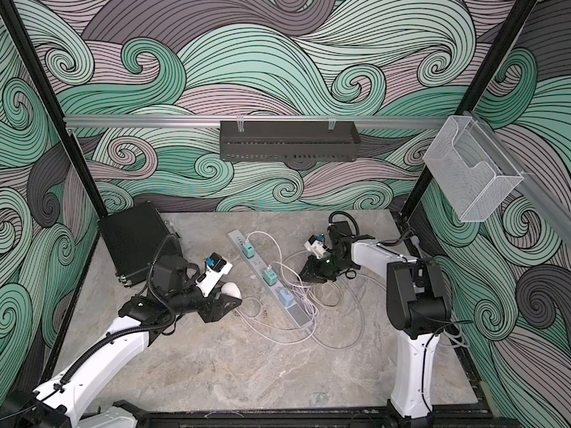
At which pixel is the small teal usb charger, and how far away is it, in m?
(249, 251), 1.035 m
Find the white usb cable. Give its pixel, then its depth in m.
(314, 321), 0.919 m
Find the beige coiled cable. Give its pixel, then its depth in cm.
(310, 347), 89.9 cm
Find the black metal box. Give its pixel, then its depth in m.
(131, 229), 1.108 m
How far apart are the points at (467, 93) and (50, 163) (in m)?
1.225
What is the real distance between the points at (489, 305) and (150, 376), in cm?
93.8
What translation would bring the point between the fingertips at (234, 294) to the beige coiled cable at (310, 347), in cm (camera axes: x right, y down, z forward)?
21.4, 16.9, 11.4
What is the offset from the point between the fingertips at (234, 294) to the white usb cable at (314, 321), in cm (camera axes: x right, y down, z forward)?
23.0, 10.1, 13.4
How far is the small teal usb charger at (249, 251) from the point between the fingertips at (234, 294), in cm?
27.1
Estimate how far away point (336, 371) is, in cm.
86.0
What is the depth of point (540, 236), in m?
0.724
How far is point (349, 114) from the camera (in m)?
0.972
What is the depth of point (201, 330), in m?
0.932
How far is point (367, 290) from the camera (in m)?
1.017
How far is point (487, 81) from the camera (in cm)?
86.3
